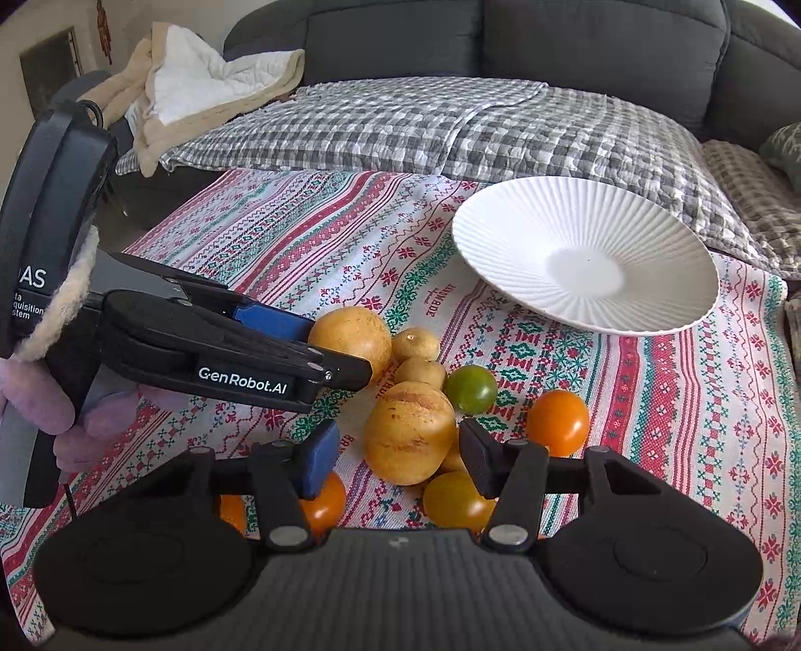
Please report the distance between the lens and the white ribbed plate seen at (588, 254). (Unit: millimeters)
277 millimeters.

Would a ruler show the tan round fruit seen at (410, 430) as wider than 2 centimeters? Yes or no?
Yes.

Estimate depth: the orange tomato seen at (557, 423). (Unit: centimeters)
16.4 centimeters.

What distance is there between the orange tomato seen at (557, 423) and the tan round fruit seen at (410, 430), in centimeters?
7.2 centimeters.

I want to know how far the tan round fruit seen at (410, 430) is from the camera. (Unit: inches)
6.0 inches.

